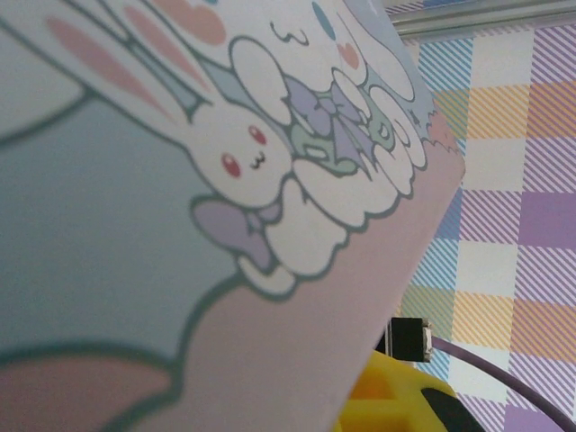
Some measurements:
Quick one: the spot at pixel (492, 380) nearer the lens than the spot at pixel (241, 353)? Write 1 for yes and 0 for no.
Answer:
0
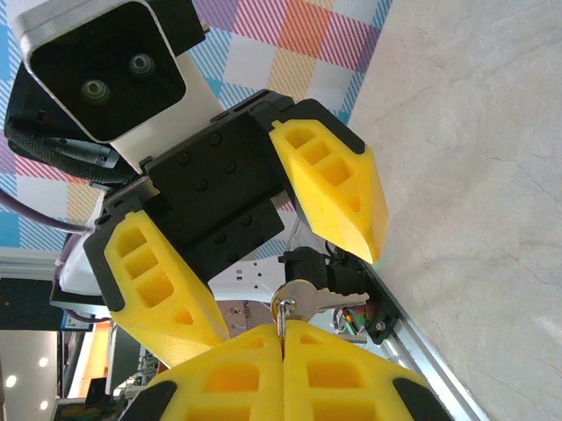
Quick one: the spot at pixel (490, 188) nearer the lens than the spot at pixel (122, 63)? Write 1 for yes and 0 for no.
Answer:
0
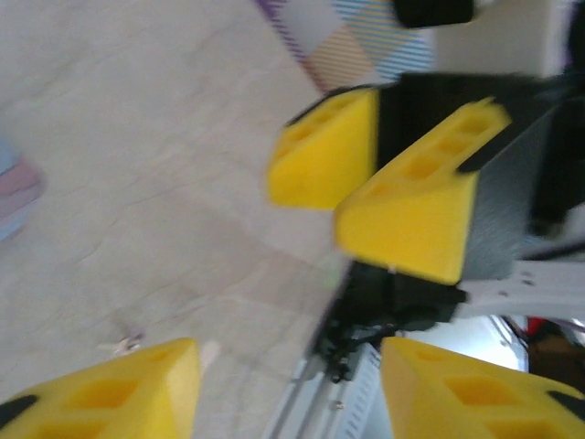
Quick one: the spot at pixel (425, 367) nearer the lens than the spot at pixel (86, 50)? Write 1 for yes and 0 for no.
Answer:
1
